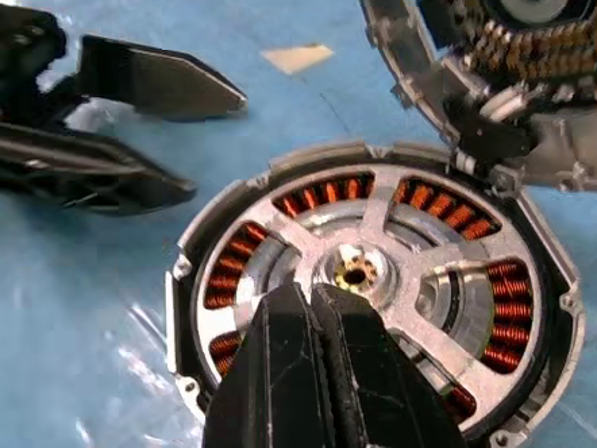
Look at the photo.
Are the camera and pixel (512, 274) separated by more than 20 cm?
Answer:
no
The spoked rotor at (292, 243) to pixel (35, 104), how far?
Answer:
12.2 cm
Any idea how far the lid at (519, 2) is from the motor housing at (555, 327)?
Answer:
6.8 cm
Kindly provide the distance between pixel (79, 186) and pixel (219, 254).
Answer:
5.4 cm
Does pixel (158, 161) or the spoked rotor at (292, 243) sit farther from the camera?
Answer:
pixel (158, 161)
I'm trying to figure out if pixel (3, 324) or the motor housing at (555, 327) is closer to the camera. Which?
Answer:
the motor housing at (555, 327)
pixel (316, 418) vs the lid at (519, 2), which is further away
Answer:
the lid at (519, 2)
I'm wondering how far pixel (316, 418) is from pixel (3, 324).
Answer:
14.7 cm
